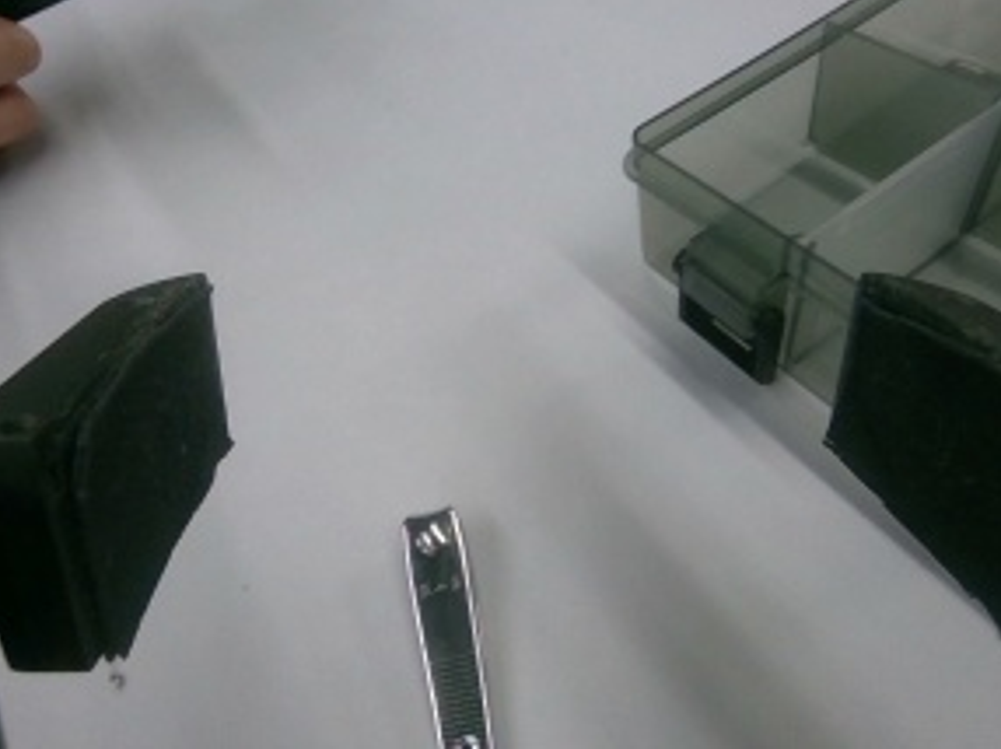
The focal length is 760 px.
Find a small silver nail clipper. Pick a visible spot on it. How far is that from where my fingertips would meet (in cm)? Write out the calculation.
Where the fingertips would meet: at (535, 373), depth ≈ 11.2 cm
Small silver nail clipper: at (446, 628), depth ≈ 14.6 cm
Ahead = object depth - fingertip depth = 14.6 - 11.2 = 3.4 cm
Right of the fingertips ≈ -1.4 cm
Down from the fingertips ≈ 5.1 cm
Total distance = sqrt(ahead^2 + right^2 + down^2) = sqrt(3.4^2 + (-1.4)^2 + 5.1^2) = 6.3 cm
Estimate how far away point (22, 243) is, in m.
0.272
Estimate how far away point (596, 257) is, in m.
0.209
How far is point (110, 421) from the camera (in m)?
0.071
